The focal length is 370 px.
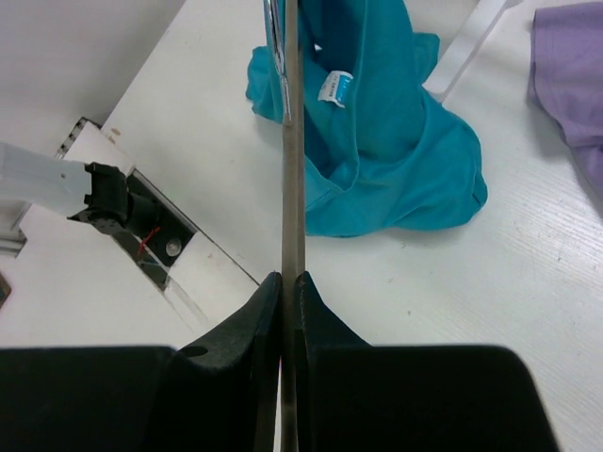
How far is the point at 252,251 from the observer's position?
0.548 m

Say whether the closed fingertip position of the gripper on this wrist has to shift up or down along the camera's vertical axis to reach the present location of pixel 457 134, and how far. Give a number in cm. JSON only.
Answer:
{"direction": "up", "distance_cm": 11.9}

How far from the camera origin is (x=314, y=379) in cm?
3.2

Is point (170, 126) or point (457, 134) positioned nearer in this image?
point (457, 134)

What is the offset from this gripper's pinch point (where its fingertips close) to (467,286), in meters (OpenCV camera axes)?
(0.193, 0.047, 0.274)

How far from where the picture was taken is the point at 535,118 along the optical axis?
1.417 ft

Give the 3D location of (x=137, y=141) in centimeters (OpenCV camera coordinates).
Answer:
(-31.6, -16.5, 70.3)

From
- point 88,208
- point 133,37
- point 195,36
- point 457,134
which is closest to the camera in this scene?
point 457,134

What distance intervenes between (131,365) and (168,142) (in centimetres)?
69.6

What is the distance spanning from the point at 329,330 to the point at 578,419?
1.353 feet

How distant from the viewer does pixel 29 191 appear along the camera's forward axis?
436 mm

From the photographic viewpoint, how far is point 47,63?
26.91 inches

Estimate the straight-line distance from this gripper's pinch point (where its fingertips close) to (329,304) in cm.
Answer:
34.7

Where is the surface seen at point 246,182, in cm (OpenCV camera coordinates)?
(-8.9, -7.2, 58.0)

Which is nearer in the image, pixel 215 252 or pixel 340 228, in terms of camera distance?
pixel 340 228

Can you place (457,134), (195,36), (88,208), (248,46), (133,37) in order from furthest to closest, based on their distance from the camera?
(133,37)
(195,36)
(248,46)
(88,208)
(457,134)

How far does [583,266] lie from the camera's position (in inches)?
15.10

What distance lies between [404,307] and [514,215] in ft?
0.538

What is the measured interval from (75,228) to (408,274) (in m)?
0.634

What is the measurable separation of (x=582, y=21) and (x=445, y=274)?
0.331 meters

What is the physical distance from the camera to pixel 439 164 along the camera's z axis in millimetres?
382

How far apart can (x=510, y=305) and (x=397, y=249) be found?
0.453ft

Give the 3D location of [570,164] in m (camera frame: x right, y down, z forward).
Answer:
(0.296, -0.071, 0.408)

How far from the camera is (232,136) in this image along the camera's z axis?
24.07 inches

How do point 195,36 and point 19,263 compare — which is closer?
point 195,36

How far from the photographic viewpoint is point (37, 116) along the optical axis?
0.730 meters

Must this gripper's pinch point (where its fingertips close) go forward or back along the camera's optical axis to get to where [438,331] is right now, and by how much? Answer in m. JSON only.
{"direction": "forward", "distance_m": 0.276}
